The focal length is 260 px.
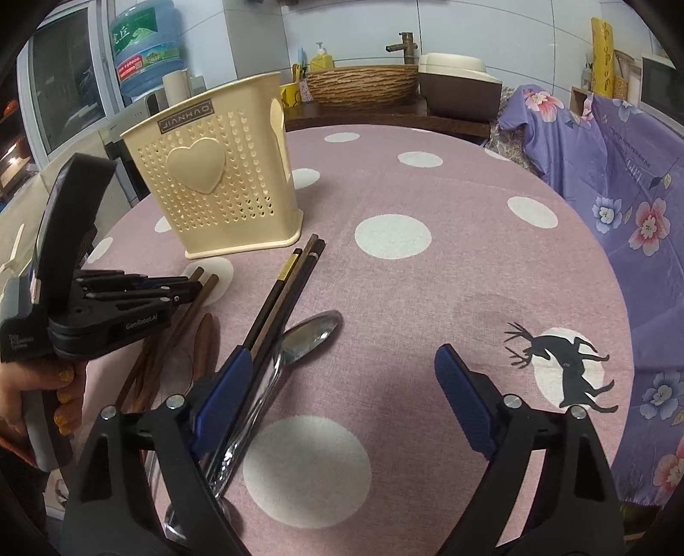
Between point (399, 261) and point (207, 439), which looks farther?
point (399, 261)

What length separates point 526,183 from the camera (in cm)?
29.7

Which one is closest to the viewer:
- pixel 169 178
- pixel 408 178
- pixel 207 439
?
pixel 207 439

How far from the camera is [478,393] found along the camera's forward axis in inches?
2.95

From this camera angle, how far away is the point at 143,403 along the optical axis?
0.14 metres

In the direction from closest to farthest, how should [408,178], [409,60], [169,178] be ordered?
[169,178] → [408,178] → [409,60]

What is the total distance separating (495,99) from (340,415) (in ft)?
2.46

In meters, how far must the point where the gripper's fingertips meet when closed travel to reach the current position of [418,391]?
0.05

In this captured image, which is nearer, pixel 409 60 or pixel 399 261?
pixel 399 261

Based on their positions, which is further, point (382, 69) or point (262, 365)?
point (382, 69)

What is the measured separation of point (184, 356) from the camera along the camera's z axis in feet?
0.54

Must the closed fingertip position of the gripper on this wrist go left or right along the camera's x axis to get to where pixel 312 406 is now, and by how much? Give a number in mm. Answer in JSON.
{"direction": "left", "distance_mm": 19}

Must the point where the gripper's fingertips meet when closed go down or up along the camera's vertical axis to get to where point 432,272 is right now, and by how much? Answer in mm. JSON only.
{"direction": "up", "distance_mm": 39}

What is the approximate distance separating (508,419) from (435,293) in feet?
0.43

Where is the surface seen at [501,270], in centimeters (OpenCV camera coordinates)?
(13.5, -0.5, 19.4)

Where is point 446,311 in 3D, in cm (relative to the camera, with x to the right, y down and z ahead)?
(7.3, 2.5, 17.5)

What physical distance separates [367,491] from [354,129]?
591 mm

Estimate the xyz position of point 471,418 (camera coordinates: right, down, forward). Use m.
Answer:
(0.045, 0.049, 0.073)

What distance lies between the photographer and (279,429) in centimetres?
13.0

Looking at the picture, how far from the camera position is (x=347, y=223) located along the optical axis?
260mm

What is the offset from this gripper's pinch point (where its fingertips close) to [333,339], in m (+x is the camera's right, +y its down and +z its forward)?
(-0.007, 0.005, 0.041)

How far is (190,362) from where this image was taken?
16.1 centimetres

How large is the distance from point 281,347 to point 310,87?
836 mm

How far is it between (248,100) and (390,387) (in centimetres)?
20.9

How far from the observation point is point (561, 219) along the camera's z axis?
0.23m

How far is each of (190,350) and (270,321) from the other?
71mm

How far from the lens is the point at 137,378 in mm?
148
